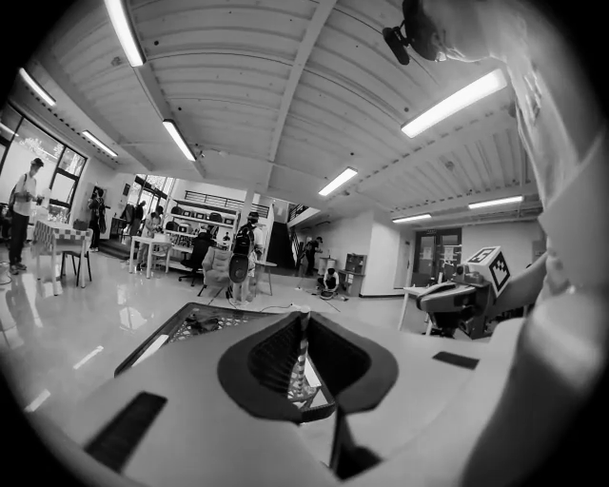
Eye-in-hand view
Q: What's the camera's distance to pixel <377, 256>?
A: ~13.5 feet
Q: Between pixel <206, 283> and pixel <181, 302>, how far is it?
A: ~1.7 feet
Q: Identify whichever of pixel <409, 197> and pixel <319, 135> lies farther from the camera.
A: pixel <409, 197>
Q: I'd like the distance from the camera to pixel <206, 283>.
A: ~6.8 feet
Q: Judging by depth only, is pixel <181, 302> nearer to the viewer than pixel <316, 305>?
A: yes
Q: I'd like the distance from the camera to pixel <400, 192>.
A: ~9.9 feet
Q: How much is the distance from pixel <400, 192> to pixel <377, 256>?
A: ~6.5 feet
